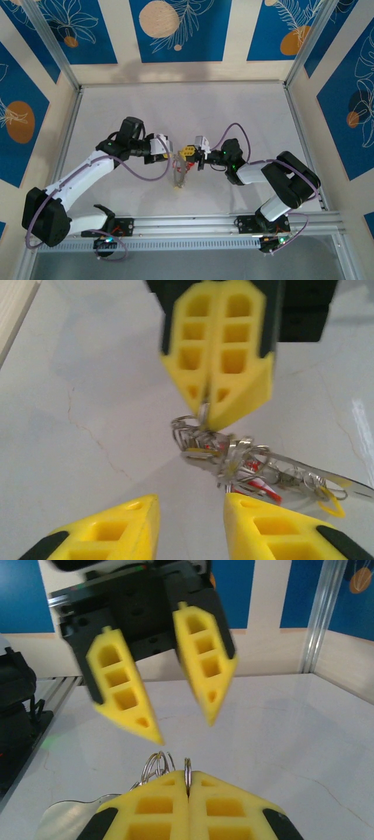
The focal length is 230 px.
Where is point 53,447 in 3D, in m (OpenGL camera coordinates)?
(-0.211, -0.044, -0.360)

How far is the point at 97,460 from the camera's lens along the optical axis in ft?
1.06

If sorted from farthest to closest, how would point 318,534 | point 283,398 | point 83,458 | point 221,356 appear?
point 83,458
point 283,398
point 221,356
point 318,534

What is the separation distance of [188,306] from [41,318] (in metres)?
0.59

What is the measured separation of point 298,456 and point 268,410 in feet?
0.21

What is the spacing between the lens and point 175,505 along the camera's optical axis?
0.27 m

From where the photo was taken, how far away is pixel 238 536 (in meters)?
0.07

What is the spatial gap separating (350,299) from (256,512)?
363mm

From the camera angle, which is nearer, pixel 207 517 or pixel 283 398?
pixel 207 517

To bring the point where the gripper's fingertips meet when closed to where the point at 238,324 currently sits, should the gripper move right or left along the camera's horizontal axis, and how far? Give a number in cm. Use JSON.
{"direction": "right", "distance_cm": 1.9}

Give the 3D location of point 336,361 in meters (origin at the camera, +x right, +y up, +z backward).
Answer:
(0.183, 0.072, -0.278)

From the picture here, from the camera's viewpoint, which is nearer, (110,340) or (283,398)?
(283,398)

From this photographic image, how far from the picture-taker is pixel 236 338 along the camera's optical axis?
3.95 inches

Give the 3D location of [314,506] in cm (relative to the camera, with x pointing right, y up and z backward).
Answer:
(12.5, -8.6, -22.4)

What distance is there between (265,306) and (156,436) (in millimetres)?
242

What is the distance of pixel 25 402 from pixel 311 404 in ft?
1.56

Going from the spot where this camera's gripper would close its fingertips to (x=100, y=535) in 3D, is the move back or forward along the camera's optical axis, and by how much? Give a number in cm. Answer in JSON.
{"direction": "back", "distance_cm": 2.2}

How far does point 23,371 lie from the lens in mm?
472

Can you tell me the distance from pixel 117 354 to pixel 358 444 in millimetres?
372

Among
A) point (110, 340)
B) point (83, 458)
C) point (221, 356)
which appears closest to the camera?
point (221, 356)

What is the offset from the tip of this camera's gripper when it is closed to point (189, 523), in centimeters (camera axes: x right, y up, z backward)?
(0.0, -8.0, -16.0)

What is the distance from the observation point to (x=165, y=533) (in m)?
0.26

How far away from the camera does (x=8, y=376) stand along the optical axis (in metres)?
0.48

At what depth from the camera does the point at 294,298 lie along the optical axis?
12.1cm

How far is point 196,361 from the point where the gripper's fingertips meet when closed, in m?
0.06

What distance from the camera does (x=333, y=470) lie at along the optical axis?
0.763 feet

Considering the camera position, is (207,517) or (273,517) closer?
(273,517)
